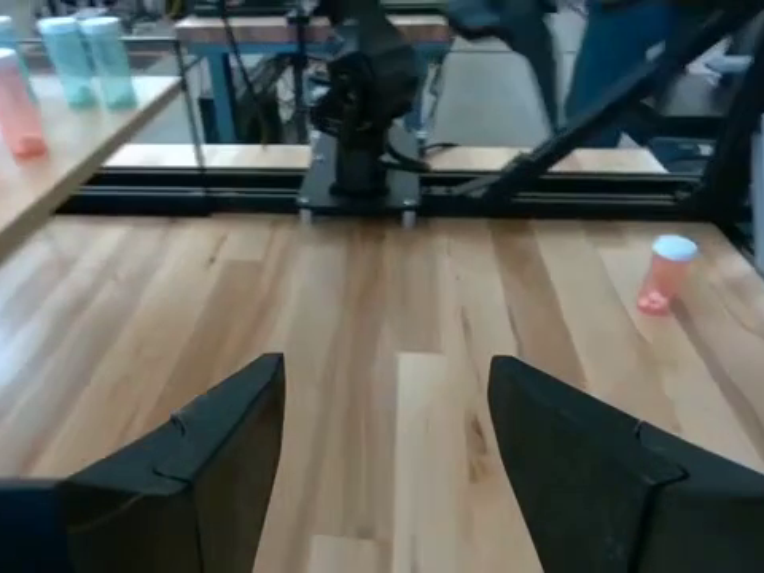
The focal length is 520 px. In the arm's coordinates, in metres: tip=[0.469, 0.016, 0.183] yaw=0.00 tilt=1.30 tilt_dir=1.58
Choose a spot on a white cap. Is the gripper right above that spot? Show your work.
White cap: pixel (674, 247)
Going straight down, the gripper lands: below the picture
Offset right in the picture ~ 0.234 m
Offset up in the picture ~ 0.264 m
Picture right, in the arm's axes = (cos(yaw), sin(yaw)) = (cos(0.00), sin(0.00)) = (1.000, 0.000)
Picture up, in the arm's axes = (-sin(yaw), cos(yaw)) = (0.000, 1.000)
Move = offset right * picture right + offset up * picture up = 0.234 * (1.000, 0.000) + 0.264 * (0.000, 1.000) = (0.234, 0.264) m
Target = tip + move = (0.469, 0.016) + (0.234, 0.264) = (0.703, 0.280) m
Length of the move = sqrt(0.234**2 + 0.264**2) = 0.353 m
Lined up (within 0.02 m)? 0.353 >= 0.02, so no
